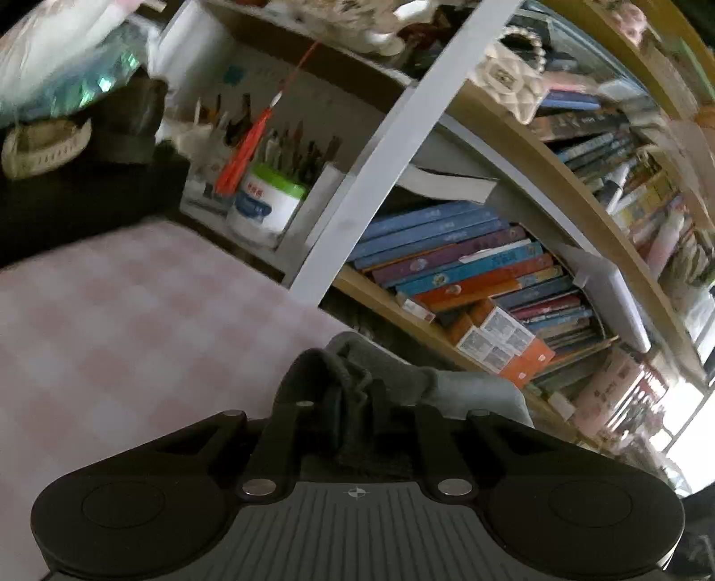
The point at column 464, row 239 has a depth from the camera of 18in.
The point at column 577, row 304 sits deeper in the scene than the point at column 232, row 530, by 17in.
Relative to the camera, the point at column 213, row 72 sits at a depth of 20in.
